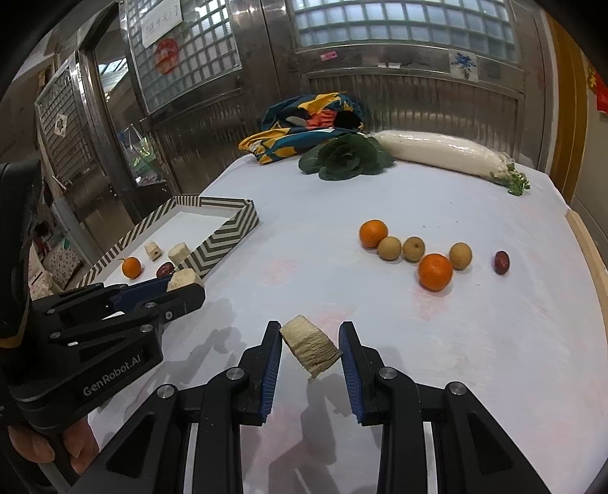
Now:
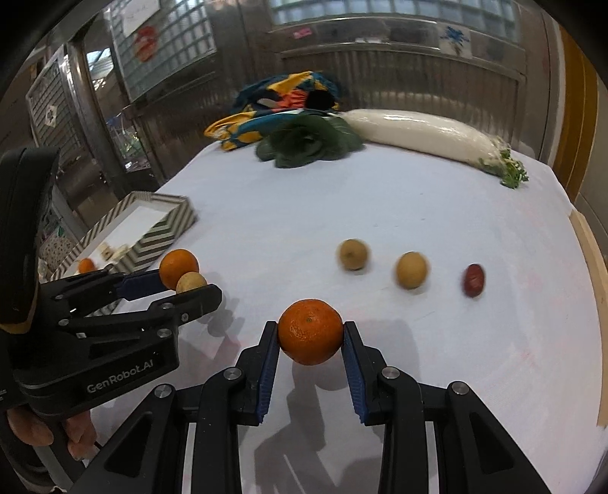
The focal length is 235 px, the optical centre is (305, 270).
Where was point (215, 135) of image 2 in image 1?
[250, 148]
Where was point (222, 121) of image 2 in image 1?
[256, 136]
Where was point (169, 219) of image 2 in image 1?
[237, 219]
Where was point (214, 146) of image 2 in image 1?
[245, 160]
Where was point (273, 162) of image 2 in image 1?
[317, 175]
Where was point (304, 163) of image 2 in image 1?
[349, 176]
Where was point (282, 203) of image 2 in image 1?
[341, 209]
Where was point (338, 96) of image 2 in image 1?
[362, 117]
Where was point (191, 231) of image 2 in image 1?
[256, 232]
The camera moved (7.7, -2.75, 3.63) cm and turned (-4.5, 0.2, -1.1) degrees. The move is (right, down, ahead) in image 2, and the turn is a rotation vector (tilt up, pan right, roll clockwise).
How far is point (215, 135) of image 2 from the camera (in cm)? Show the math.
Same point in image 1: (250, 148)
Lens distortion: too large to triangulate
Depth ~ 45.2 cm
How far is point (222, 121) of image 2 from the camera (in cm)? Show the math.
Same point in image 1: (256, 136)
Lens distortion: too large to triangulate
Depth ~ 44.0 cm
